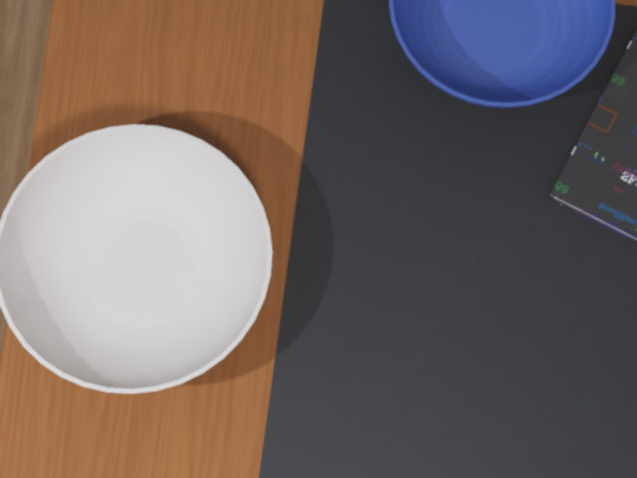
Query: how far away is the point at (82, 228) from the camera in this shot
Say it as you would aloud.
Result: One hundred three centimetres
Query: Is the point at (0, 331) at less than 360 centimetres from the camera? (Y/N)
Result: Y
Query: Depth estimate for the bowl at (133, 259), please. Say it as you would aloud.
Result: One hundred three centimetres
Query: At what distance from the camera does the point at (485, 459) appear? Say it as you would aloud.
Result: Ninety-nine centimetres
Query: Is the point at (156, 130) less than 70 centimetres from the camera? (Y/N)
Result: N
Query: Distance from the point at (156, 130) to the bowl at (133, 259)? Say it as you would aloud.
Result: Ten centimetres
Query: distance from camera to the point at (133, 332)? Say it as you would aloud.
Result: One hundred one centimetres
